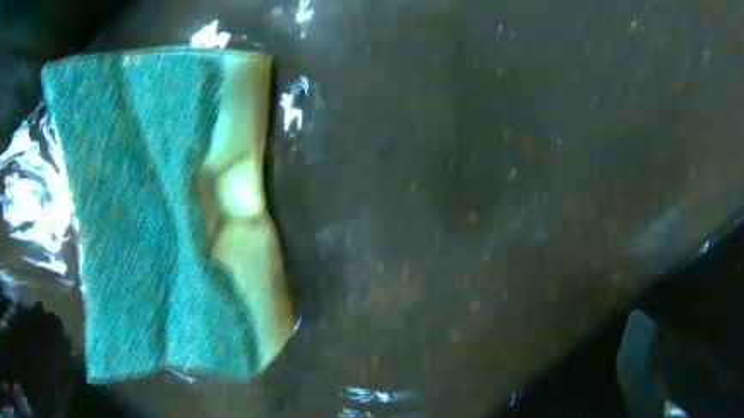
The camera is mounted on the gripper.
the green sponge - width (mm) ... 50
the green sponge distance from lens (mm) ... 143
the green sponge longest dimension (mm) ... 91
